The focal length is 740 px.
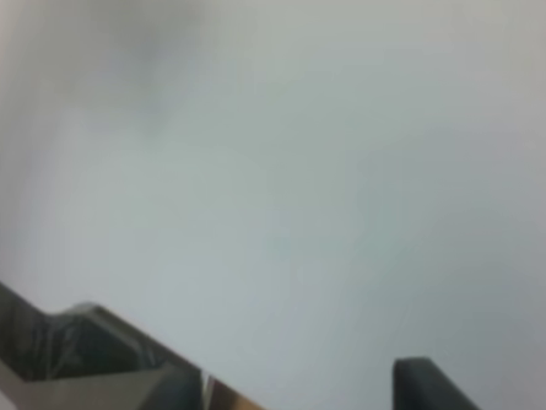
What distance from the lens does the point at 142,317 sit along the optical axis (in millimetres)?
397

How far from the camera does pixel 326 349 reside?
310 mm

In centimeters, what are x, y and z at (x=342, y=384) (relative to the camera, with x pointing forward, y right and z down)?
(30.3, 2.9, 7.4)

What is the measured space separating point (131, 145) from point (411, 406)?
33.4 centimetres

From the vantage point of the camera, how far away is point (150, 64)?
1.351 ft

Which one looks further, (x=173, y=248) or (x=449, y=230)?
(x=173, y=248)

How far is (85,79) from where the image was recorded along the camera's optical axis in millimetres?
455

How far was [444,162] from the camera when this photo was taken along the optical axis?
27.8 cm

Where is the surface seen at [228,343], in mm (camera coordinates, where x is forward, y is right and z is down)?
(350, -21, 66)

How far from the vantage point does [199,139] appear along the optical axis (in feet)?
1.24

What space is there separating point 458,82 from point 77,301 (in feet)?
0.88

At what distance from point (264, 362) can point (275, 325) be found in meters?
0.02

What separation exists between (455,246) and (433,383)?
0.17 meters

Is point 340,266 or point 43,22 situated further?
point 43,22

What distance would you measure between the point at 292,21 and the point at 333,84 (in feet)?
0.13

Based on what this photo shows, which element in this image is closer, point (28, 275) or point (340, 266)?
point (340, 266)

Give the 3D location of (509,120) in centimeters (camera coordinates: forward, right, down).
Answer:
(26.1, 8.2, -2.9)

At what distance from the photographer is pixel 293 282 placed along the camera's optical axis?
32.6cm

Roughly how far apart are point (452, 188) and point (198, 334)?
0.507 feet

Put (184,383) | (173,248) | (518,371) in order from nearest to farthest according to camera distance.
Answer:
(184,383), (518,371), (173,248)

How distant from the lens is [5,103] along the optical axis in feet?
1.72

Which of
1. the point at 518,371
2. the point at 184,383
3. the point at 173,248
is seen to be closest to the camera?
the point at 184,383

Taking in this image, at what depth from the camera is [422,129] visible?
0.29m
